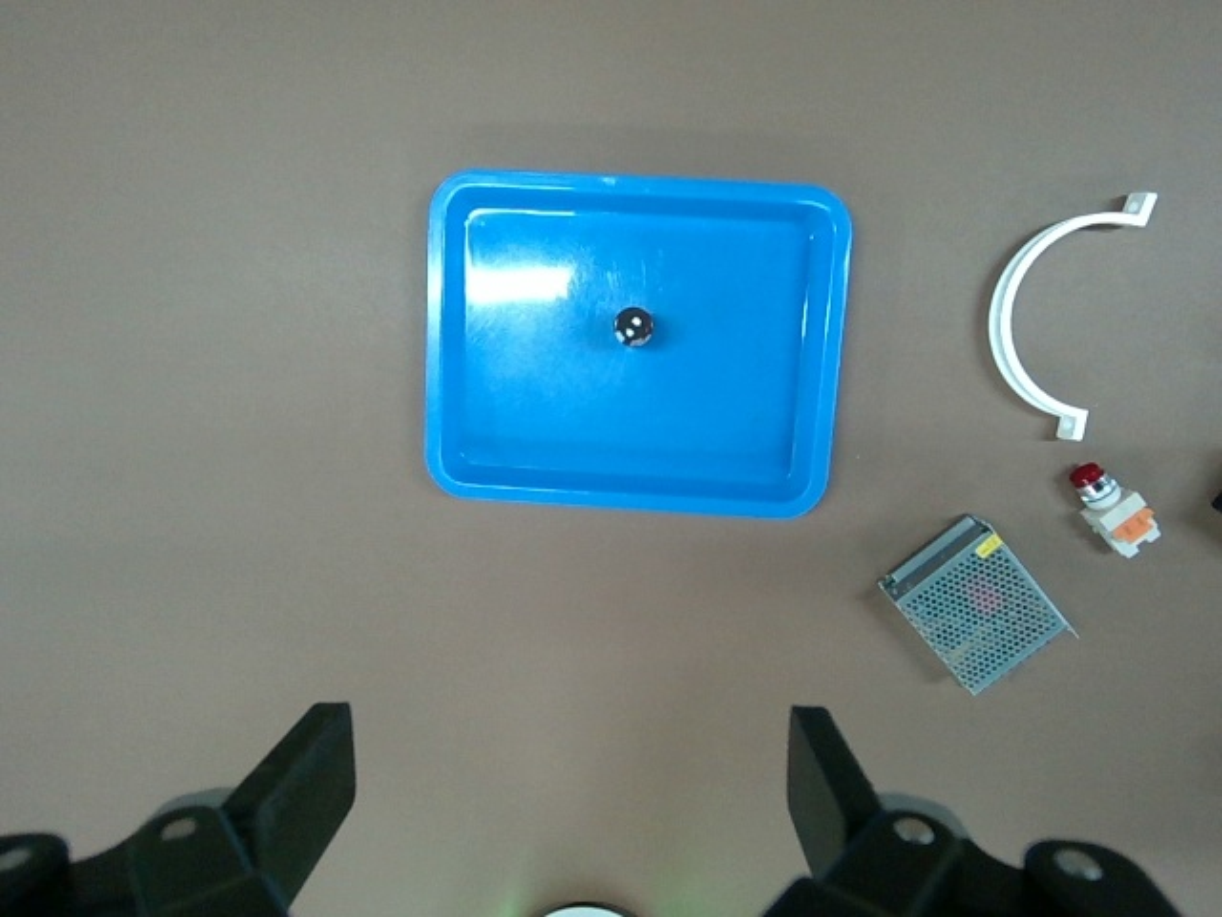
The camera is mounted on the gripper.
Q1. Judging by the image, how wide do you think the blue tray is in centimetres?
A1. 33 cm

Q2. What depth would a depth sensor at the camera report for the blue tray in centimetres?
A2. 61 cm

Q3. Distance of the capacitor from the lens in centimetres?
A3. 57 cm

